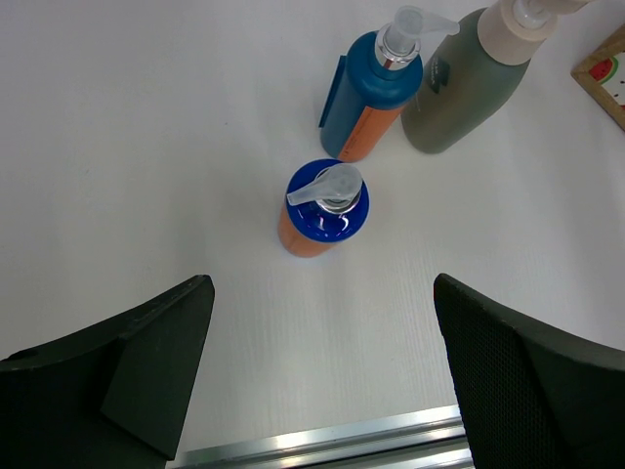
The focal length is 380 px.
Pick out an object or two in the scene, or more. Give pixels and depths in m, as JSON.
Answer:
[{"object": "bag", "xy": [605, 72], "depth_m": 0.424}, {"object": "beige cap", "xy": [510, 37], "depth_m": 0.251}, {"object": "blue cap", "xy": [323, 209], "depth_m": 0.220}]

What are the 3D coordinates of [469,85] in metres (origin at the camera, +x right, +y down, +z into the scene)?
(0.117, -0.115, 0.291)

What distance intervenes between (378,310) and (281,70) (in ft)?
0.857

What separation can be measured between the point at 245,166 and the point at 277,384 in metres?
0.208

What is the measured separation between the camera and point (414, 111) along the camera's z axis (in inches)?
14.46

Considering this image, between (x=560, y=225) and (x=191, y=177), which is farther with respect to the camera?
(x=560, y=225)

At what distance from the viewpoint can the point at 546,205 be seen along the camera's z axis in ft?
1.352

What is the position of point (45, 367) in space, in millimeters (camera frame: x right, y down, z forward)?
(-46, 22, 64)

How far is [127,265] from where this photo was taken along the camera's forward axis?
34.5 centimetres

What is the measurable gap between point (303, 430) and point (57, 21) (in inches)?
17.90

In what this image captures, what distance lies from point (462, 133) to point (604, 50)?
224 millimetres

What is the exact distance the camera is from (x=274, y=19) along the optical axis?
0.399 meters

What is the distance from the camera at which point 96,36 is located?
14.58 inches

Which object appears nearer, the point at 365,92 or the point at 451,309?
the point at 451,309

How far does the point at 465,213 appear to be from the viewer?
39.8 centimetres

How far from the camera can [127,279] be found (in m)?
0.344

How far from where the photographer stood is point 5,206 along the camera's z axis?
0.338 m

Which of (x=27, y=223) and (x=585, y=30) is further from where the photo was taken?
(x=585, y=30)
